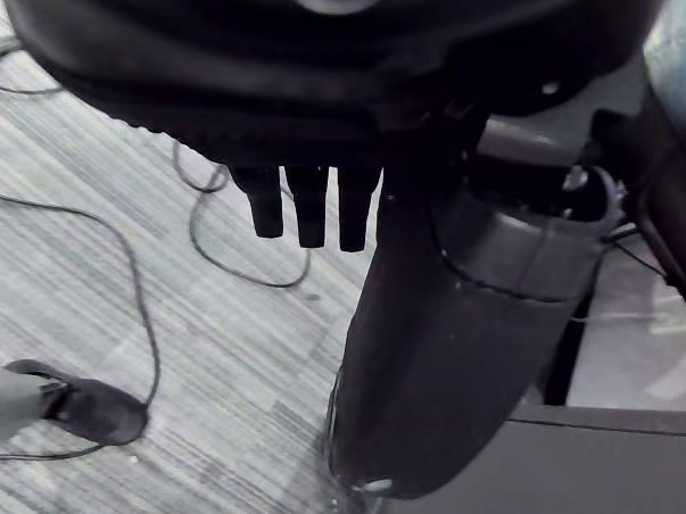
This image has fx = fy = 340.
Question: I want to know how far the surface at [649, 440] is from the camera.
(1) 20.6 centimeters
(2) 35.3 centimeters
Answer: (1) 20.6 centimeters

Question: distance the surface at [364, 349] and the surface at [38, 494]
(1) 64.4 centimeters
(2) 15.7 centimeters
(3) 7.7 centimeters
(4) 31.7 centimeters
Answer: (1) 64.4 centimeters

Question: Of the two, the surface at [364, 349] and the surface at [651, 446], which one is farther back?
(1) the surface at [364, 349]
(2) the surface at [651, 446]
Answer: (2) the surface at [651, 446]

Question: How distant is the surface at [3, 84] from the surface at [496, 292]?
(1) 88.6 centimeters
(2) 215.2 centimeters
(3) 56.8 centimeters
(4) 138.1 centimeters
Answer: (1) 88.6 centimeters

Question: From the camera, how far is the surface at [496, 292]?
(1) 9.6 centimeters
(2) 2.2 centimeters
(3) 3.6 centimeters
(4) 5.9 centimeters
Answer: (4) 5.9 centimeters

Question: Say the depth of the surface at [38, 494].
(1) 135.1 centimeters
(2) 46.8 centimeters
(3) 79.6 centimeters
Answer: (2) 46.8 centimeters

